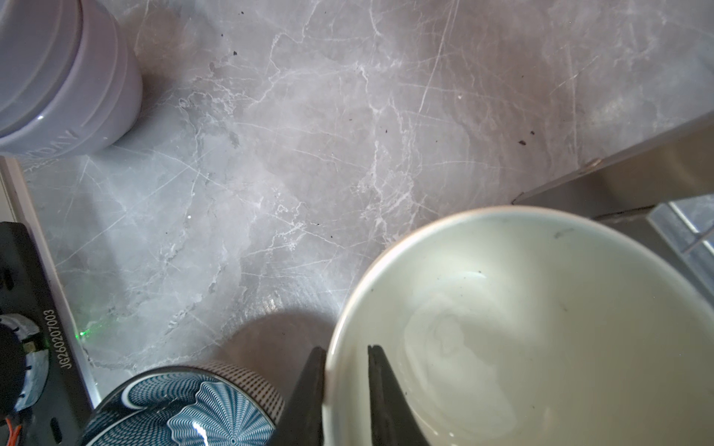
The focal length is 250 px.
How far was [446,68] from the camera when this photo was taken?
0.598 ft

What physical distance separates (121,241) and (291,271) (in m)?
0.136

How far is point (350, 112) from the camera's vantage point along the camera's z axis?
186mm

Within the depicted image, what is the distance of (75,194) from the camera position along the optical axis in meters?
0.202

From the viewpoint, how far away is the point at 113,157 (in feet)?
0.666

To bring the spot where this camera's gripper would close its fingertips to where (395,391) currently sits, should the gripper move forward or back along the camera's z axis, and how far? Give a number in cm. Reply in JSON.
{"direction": "back", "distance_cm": 2.5}

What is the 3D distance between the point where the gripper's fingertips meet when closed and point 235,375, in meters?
0.058

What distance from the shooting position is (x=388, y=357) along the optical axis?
0.113m

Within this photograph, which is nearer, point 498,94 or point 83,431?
point 83,431

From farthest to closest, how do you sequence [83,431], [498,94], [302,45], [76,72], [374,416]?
[302,45] > [498,94] > [76,72] > [83,431] > [374,416]

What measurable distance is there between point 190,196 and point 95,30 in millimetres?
102

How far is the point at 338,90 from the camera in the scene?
0.189 metres

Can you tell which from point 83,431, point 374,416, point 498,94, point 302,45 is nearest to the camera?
point 374,416

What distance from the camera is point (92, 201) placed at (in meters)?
0.199

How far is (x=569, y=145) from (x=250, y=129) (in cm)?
22.4

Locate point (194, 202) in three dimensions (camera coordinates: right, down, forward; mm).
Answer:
(-116, -11, 189)

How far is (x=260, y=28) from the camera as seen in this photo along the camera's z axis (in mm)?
204

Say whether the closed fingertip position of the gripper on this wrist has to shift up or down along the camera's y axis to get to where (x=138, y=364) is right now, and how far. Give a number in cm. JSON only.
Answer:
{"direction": "down", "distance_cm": 4.6}

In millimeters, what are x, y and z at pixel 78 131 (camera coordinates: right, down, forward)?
(-166, -50, 154)

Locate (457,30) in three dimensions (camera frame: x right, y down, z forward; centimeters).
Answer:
(8.1, -13.0, 18.6)

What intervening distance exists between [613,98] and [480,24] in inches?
3.97

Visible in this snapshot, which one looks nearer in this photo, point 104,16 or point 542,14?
point 104,16

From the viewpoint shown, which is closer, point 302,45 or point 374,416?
point 374,416

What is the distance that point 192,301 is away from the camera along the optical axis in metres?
0.179

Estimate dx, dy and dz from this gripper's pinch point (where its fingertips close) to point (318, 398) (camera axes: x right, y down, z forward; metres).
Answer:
(-0.009, -0.002, -0.023)

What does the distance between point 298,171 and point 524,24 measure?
191mm

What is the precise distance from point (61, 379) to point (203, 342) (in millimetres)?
104
